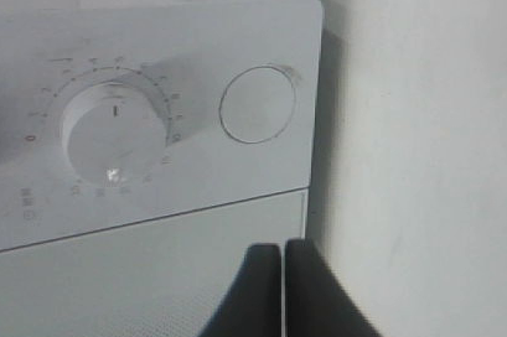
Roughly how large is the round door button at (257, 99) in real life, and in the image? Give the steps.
Real span ≈ 3.4 cm
Edge pixels: (257, 67), (257, 143)
Span in pixels = 143 - 67 = 76 px
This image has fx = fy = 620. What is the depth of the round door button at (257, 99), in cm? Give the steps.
Distance = focal length × real span / span in pixels = 620 × 3.4 / 76 = 27.7 cm
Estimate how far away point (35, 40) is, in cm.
21.9
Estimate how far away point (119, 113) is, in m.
0.225
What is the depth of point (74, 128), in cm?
22.1
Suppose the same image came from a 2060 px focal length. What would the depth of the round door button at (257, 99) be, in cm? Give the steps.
Distance = focal length × real span / span in pixels = 2060 × 3.4 / 76 = 92.2 cm
